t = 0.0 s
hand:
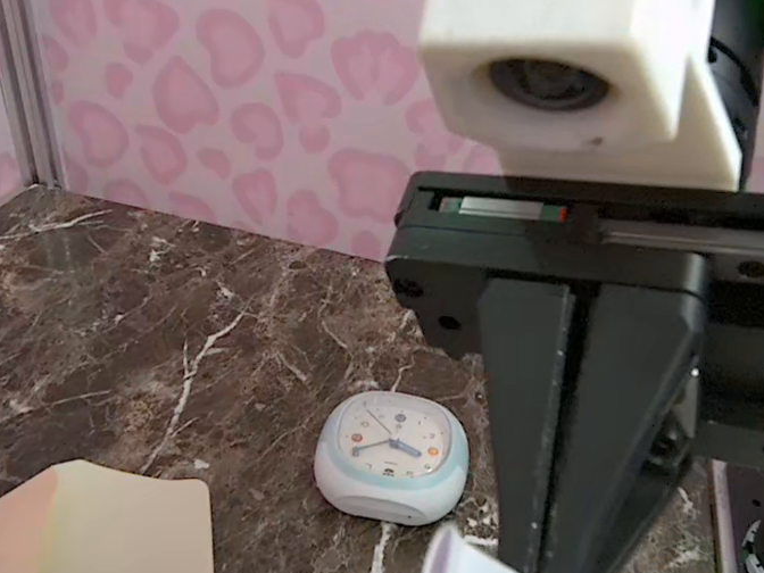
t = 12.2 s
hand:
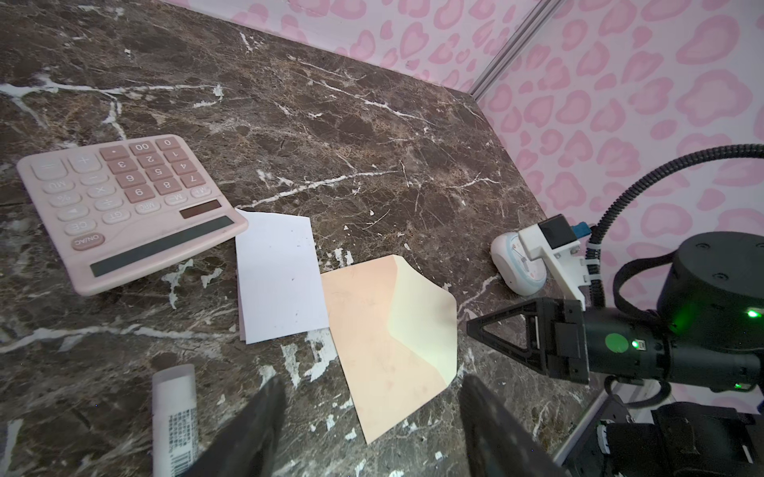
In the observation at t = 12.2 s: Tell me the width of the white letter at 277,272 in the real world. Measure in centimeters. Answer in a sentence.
The width across the white letter at 277,272 works out to 8.3cm.
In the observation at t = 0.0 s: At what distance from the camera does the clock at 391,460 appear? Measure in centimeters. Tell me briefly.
The depth at the clock at 391,460 is 51.4cm.
